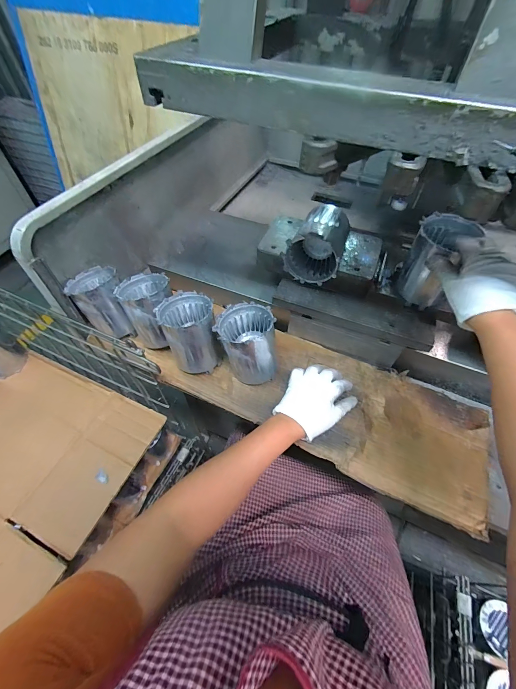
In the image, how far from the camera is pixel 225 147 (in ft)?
2.719

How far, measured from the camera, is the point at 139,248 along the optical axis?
68.4 centimetres

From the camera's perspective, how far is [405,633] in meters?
0.425

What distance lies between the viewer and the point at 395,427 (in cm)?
49.2

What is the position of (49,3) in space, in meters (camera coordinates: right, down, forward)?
(-0.829, -1.355, 1.177)

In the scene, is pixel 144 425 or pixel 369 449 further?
pixel 144 425

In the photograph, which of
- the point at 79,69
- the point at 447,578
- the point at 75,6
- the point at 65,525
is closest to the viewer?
the point at 65,525

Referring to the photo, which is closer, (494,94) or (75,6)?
(494,94)

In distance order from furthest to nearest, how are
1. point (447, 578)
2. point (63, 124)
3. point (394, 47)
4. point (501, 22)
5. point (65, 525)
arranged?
point (63, 124), point (447, 578), point (65, 525), point (394, 47), point (501, 22)

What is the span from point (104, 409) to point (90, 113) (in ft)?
4.855

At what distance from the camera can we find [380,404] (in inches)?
20.44

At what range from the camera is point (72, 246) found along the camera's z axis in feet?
1.774

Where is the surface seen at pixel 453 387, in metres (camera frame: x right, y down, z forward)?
(0.368, 0.081, 0.559)

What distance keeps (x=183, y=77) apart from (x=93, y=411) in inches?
24.95

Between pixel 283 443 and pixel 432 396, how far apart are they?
0.293 metres

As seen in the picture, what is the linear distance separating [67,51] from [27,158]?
69.3 cm

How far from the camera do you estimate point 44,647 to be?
196 mm

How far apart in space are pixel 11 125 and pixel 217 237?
1611mm

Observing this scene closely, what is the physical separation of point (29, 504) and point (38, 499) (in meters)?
0.016

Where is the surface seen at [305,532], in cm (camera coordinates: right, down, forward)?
(8.3, 32.9, 51.9)

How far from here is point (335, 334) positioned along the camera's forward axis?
0.555 metres

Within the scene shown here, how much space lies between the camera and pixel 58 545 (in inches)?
20.46
